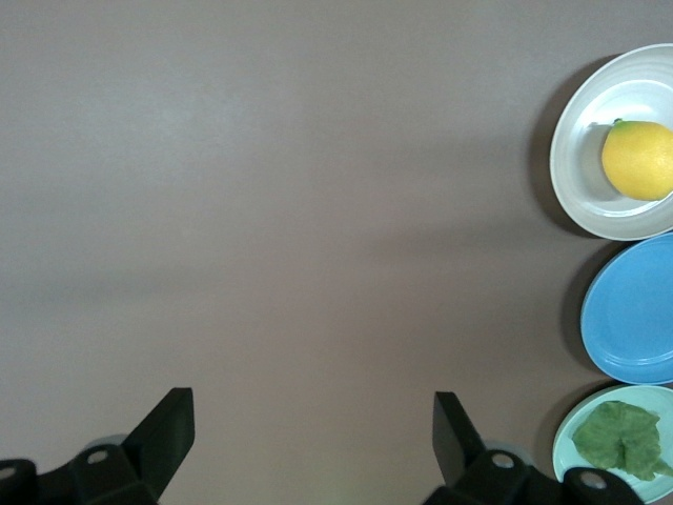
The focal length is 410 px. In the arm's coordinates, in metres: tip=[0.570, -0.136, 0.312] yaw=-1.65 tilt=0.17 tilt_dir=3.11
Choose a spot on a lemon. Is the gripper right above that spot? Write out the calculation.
Lemon: pixel (636, 158)
Going straight down, the gripper lands at: (327, 240)
Error right in the picture: about 0.303 m
Error up in the picture: about 0.087 m
Picture right, in the arm's axes = (cos(yaw), sin(yaw)) = (cos(-1.65), sin(-1.65)) = (-0.079, -0.997)
Picture up, in the arm's axes = (-sin(yaw), cos(yaw)) = (0.997, -0.079)
Move = error right * picture right + error up * picture up = 0.303 * (-0.079, -0.997) + 0.087 * (0.997, -0.079) = (0.063, -0.309) m
Goal = tip + move = (0.570, -0.136) + (0.063, -0.309) = (0.633, -0.445) m
Distance to move = sqrt(0.063^2 + (-0.309)^2) = 0.315 m
Lined up (within 0.02 m)? 0.315 >= 0.02, so no
